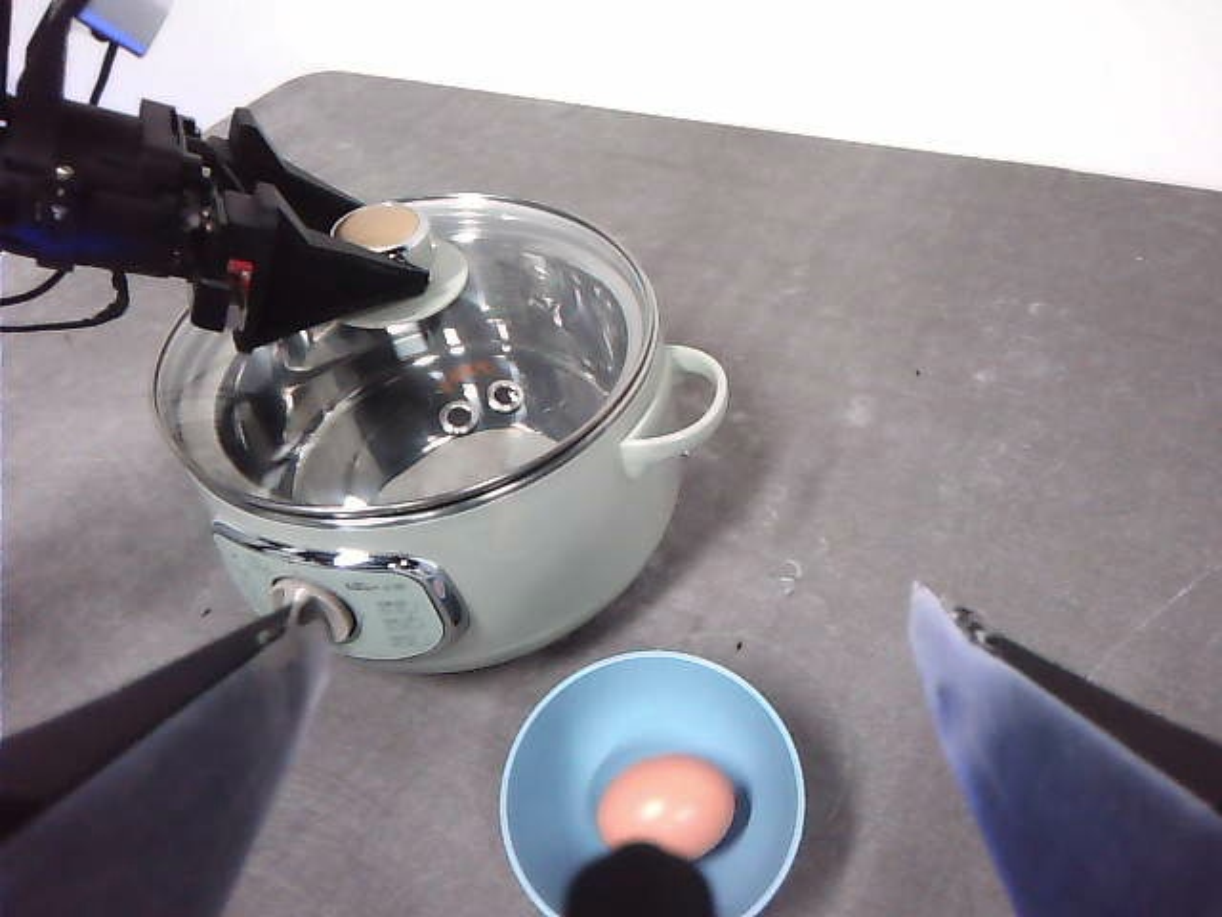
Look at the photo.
What length does the egg near (665, 801) have?
[A] 10.0 cm
[B] 5.5 cm
[C] 3.0 cm
[D] 1.7 cm
B
what depth is the egg near (665, 801) at
[A] 35.6 cm
[B] 67.3 cm
[C] 18.8 cm
A
